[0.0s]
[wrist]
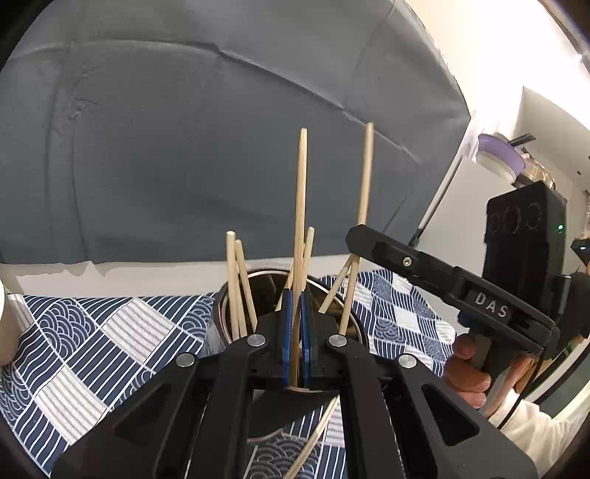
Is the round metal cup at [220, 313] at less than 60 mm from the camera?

no

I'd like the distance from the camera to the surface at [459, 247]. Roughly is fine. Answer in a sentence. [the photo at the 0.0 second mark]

I'd estimate 682 mm.

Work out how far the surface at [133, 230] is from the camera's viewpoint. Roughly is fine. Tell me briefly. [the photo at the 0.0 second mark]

Roughly 261 mm from the viewpoint.

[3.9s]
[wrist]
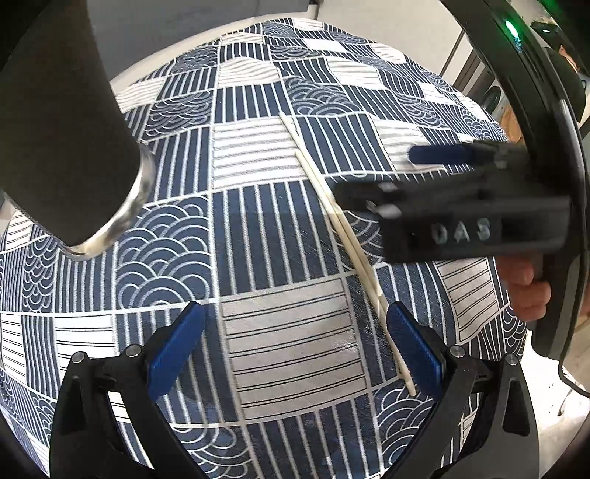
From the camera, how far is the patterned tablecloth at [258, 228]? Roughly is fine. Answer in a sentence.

The patterned tablecloth at [258, 228] sits about 140 mm away.

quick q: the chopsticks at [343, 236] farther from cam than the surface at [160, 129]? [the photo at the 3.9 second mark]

no

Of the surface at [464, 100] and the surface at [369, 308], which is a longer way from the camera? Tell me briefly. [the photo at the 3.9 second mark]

Farther: the surface at [464, 100]

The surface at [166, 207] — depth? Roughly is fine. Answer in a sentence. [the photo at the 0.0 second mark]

The surface at [166, 207] sits about 272 mm away.

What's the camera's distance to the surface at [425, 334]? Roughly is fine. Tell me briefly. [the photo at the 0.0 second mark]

About 447 mm from the camera.

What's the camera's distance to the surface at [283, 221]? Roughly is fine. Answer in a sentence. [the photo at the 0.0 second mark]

The surface at [283, 221] sits about 404 mm away.

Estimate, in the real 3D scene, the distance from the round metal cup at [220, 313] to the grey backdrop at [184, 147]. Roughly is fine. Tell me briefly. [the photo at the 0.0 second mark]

215 mm

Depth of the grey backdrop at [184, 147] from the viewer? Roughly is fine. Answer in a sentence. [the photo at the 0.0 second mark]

I'd say 238 mm.

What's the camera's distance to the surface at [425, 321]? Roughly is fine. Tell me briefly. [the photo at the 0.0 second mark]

About 492 mm from the camera.

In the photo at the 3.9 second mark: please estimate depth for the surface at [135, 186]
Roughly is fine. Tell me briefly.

About 132 mm from the camera.

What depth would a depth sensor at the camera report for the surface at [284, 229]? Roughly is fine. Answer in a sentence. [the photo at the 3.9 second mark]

I'd estimate 142 mm.

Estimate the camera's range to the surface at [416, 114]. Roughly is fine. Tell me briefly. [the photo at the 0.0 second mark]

Maybe 401 mm.

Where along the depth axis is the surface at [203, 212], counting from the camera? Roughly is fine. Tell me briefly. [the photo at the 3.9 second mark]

Roughly 140 mm.

